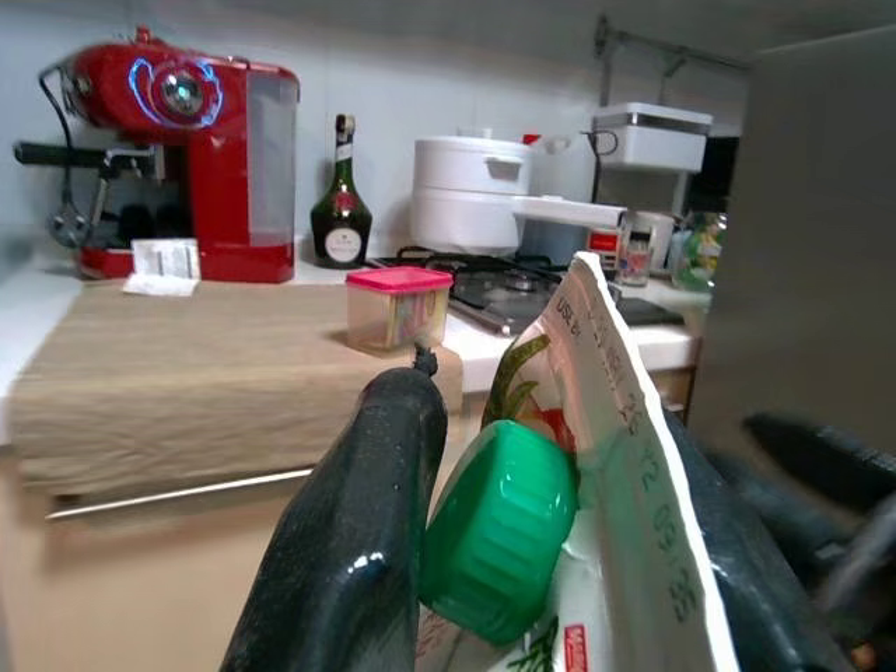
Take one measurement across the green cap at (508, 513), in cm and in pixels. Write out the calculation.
Real span ≈ 3.1 cm
Opposite edges: (461, 628), (541, 435)
Span in the image = √((541 - 461)² + (628 - 435)²) = 209 px
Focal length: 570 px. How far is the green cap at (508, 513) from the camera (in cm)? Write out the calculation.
Distance = focal length · real span / span in the image = 570 · 3.1 / 209 = 8.5 cm
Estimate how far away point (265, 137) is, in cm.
71.9
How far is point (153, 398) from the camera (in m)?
0.403
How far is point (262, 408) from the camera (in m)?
0.438
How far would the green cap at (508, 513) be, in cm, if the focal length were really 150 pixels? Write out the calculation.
Distance = focal length · real span / span in the image = 150 · 3.1 / 209 = 2.2 cm
